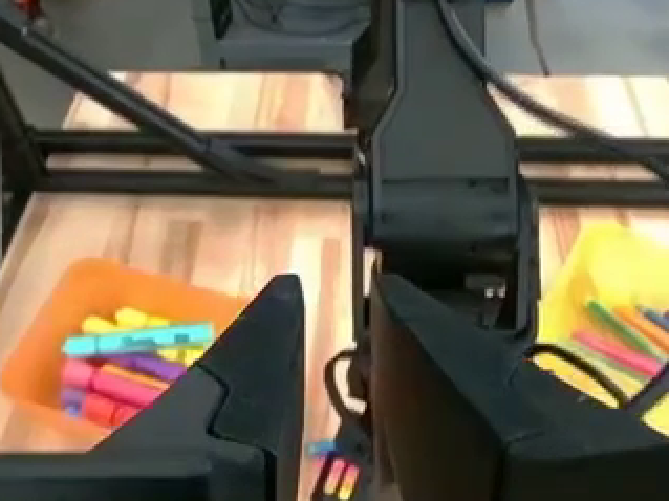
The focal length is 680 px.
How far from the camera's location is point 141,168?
682 millimetres

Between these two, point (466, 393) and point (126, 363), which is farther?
point (126, 363)

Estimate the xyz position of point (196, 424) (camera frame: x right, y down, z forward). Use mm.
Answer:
(-13, 16, 63)

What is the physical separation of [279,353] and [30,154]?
25.14 inches

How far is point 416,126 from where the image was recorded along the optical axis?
28.7cm

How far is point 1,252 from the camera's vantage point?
2.036ft

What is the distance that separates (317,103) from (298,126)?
4.1 cm

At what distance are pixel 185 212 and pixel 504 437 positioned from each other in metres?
0.615

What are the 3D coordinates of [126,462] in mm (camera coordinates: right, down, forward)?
(-11, 11, 36)

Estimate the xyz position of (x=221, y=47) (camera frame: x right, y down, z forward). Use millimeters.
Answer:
(-304, -543, 1768)

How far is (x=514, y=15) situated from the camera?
220.5cm

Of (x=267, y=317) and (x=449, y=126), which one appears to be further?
(x=449, y=126)

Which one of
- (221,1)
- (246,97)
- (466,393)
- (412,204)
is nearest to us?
(466,393)

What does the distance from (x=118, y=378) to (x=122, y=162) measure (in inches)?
10.12

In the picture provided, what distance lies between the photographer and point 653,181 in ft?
2.143

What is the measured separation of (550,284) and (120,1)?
208.7 centimetres

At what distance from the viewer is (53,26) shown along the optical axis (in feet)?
7.119

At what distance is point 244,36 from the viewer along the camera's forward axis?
1800mm

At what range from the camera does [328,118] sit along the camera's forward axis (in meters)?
0.727

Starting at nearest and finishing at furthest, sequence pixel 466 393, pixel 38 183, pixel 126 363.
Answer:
pixel 466 393, pixel 126 363, pixel 38 183

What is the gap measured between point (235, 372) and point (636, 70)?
222.9cm

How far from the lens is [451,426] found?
0.077 m

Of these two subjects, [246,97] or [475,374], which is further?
[246,97]
